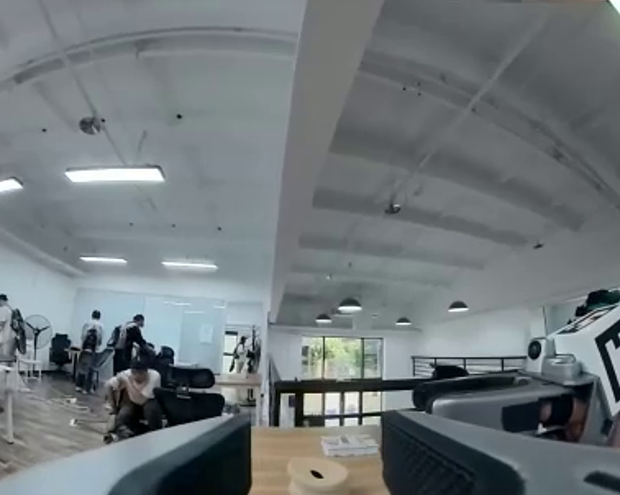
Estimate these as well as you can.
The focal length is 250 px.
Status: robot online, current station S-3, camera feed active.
Query: Tell me which of point (483,256) and the point at (319,484) sits nearer to the lens.
Result: The point at (319,484), it seems.
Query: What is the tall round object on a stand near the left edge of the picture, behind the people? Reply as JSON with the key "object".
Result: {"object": "fan"}
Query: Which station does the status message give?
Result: Station S-3.
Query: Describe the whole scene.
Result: This is a wide view of a bright indoor workspace with a high white ceiling, long lights on the left and hanging dome lamps further back. Several people are on the left, one of them seated and leaning forward near some black office chairs. A wooden surface with a pale rounded object and some paper is close to the camera between two dark gripper-like parts, and a window shows greenery outside.
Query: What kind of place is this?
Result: It is an indoor workspace with white walls and a high white ceiling.
